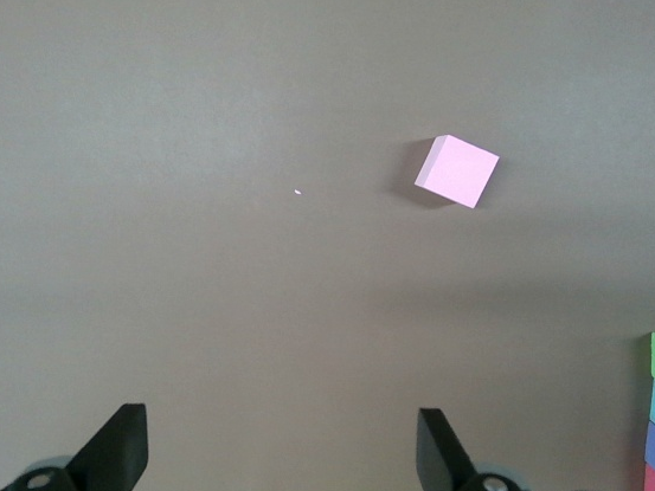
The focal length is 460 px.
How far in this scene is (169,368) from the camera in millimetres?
608

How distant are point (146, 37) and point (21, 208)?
0.271 meters

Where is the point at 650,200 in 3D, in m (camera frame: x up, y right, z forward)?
(0.053, 0.383, 0.555)

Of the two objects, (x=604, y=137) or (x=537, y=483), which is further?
(x=537, y=483)

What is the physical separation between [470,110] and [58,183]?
1.690 feet

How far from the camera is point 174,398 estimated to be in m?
0.615

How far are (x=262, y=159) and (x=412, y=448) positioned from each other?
43.2cm

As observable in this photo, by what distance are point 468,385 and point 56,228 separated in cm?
57.3

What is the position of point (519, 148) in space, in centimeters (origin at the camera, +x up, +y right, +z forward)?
(11.4, 22.5, 54.9)

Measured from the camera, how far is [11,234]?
1.912 feet

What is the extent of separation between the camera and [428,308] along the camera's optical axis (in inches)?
23.00

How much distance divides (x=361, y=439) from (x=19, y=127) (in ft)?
1.966

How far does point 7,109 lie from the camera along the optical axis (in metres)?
0.556

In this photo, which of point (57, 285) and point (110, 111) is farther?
point (57, 285)

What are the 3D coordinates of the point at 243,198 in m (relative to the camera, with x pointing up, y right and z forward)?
(0.058, -0.104, 0.567)

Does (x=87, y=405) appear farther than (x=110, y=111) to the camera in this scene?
Yes

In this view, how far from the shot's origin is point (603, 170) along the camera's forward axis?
55.1cm

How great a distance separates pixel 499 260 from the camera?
0.572 m

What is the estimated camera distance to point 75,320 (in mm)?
600

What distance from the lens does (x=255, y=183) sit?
564 millimetres

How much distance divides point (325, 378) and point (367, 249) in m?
0.182
